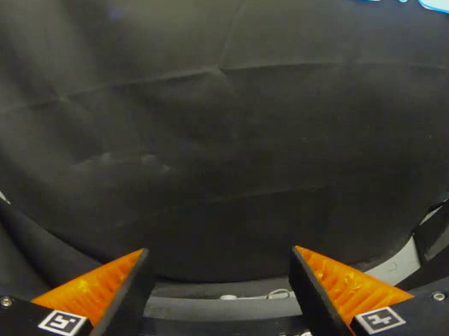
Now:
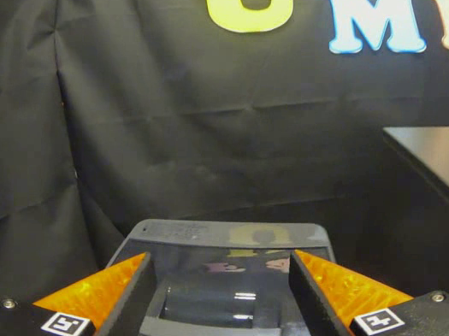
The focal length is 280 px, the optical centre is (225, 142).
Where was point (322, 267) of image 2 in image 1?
on the gripper
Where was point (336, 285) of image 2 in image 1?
on the gripper
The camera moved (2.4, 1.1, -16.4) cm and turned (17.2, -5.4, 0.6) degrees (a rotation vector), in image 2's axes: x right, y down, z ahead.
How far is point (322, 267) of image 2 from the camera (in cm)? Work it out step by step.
In image 1: it moves with the camera, so can't triangulate
Depth ≈ 12.6 cm
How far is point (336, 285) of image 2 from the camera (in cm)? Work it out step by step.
In image 1: it moves with the camera, so can't triangulate
Depth ≈ 10.5 cm
